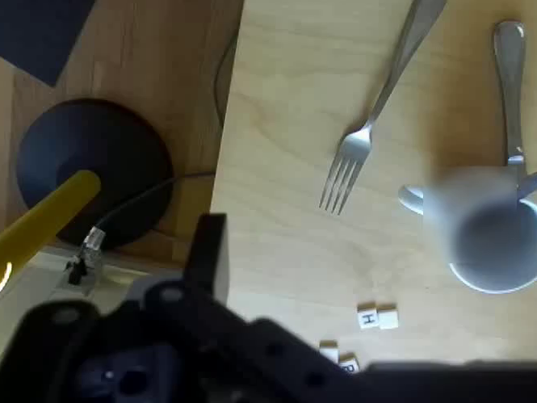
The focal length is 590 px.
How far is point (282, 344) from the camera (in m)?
0.093
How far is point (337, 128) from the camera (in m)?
0.524
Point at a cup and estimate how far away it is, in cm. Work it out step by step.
Location: (488, 228)
Endpoints: (450, 175), (530, 284)
Size in pixels = sqrt((530 - 450)^2 + (284 - 175)^2) = 135 px
Real size: about 10.9 cm
Depth = focal length * real size / size in pixels = 590 * 10.9 / 135 = 47.6 cm
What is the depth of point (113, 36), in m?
1.300
